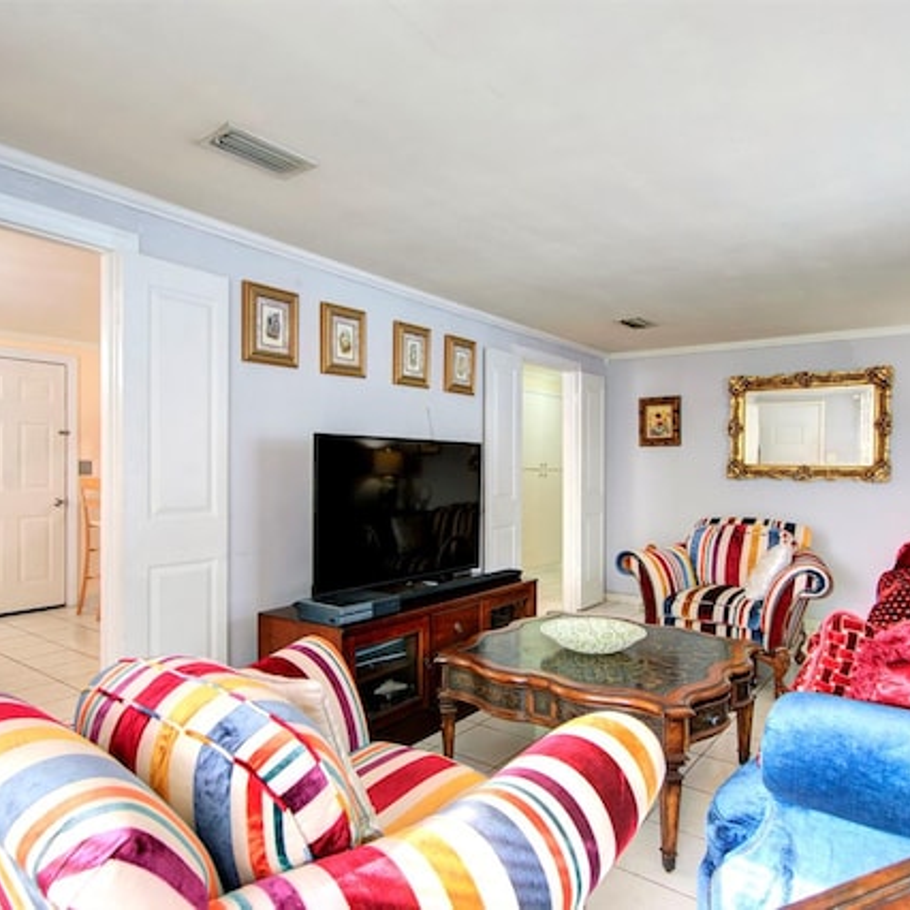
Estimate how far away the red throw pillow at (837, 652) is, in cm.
163.7
